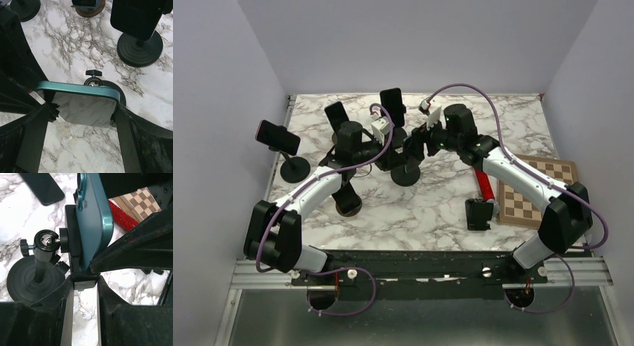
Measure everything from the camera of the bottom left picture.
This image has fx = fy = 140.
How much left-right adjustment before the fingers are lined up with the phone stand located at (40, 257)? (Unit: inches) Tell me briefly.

Something like 1.9 inches left.

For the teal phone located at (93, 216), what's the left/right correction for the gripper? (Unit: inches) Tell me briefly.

Looks like 0.3 inches right.

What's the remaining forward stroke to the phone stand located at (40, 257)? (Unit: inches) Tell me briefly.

It's 0.7 inches.

